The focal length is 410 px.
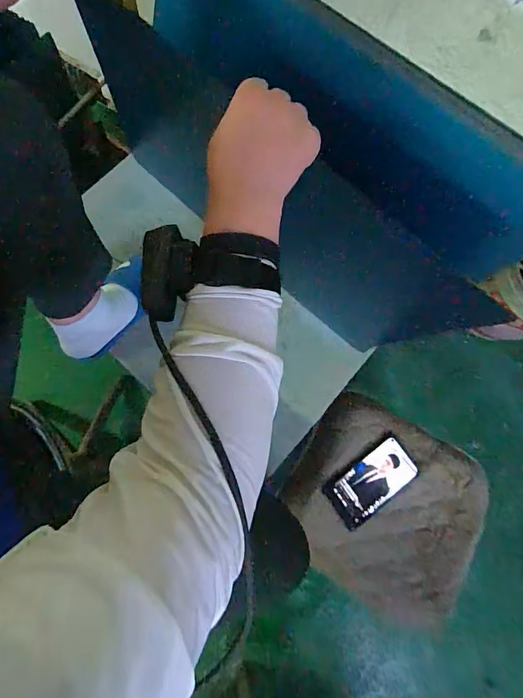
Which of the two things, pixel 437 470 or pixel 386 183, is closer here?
pixel 386 183

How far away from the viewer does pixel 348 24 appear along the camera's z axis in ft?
1.261

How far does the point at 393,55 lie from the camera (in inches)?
15.24

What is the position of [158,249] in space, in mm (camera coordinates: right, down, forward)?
(-83, -83, 306)

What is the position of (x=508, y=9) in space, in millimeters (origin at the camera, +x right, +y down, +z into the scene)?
(194, -270, 292)

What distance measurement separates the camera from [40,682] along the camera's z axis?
15.9 cm

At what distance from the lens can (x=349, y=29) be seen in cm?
38.8

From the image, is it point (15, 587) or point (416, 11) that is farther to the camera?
point (416, 11)

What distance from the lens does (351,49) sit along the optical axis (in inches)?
15.94

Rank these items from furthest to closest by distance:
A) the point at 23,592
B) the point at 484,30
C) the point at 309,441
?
1. the point at 309,441
2. the point at 484,30
3. the point at 23,592

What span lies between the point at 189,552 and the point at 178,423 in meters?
0.069

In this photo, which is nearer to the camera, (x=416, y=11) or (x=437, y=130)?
(x=416, y=11)

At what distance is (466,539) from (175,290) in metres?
0.746

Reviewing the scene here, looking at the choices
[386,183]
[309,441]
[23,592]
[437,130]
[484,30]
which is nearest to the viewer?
[23,592]

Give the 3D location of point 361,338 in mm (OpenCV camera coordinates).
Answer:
(168, -34, 743)

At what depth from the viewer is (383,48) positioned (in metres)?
0.386

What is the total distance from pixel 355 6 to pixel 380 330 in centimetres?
48.8

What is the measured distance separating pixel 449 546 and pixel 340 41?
0.809 metres

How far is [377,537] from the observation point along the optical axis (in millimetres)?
805

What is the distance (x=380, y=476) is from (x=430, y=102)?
62.0 centimetres

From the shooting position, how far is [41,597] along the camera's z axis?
178 millimetres

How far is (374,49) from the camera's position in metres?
0.392
